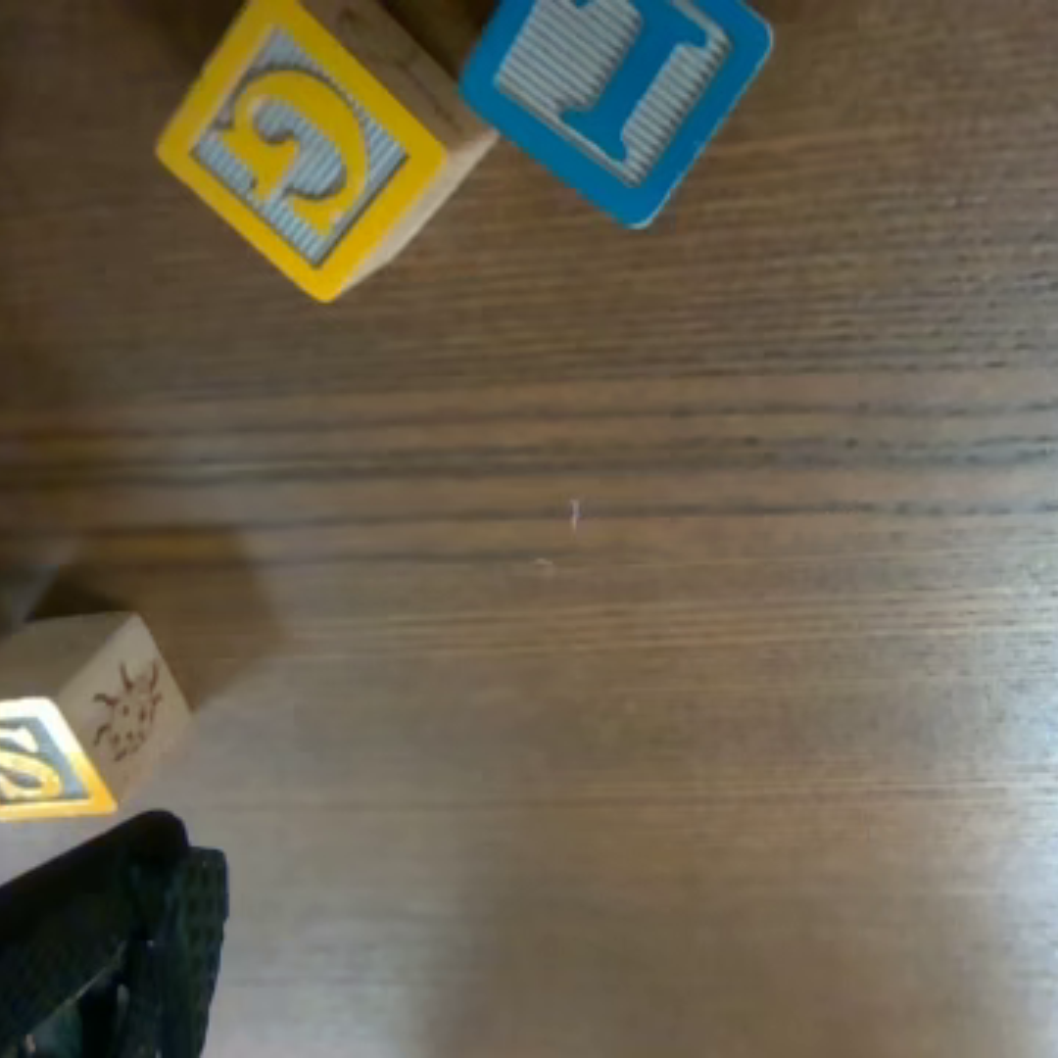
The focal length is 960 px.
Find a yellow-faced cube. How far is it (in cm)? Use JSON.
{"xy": [60, 721], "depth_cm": 18.5}
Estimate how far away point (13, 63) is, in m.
0.16
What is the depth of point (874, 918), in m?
0.24
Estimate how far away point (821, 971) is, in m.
0.25
